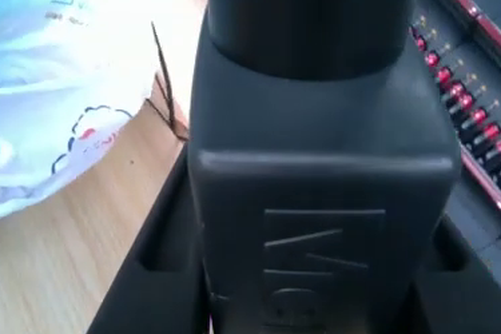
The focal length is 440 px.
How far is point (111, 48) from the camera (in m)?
0.329
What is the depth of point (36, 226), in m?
0.259
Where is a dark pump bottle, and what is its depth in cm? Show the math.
Location: (325, 136)
Edge pixels: (189, 146), (458, 148)
Size in the image = √((458 - 189)² + (148 - 146)²) = 269 px
Actual size ≈ 3.5 cm
Distance = focal length × actual size / size in the image = 440 × 3.5 / 269 = 5.7 cm
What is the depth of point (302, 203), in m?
0.058
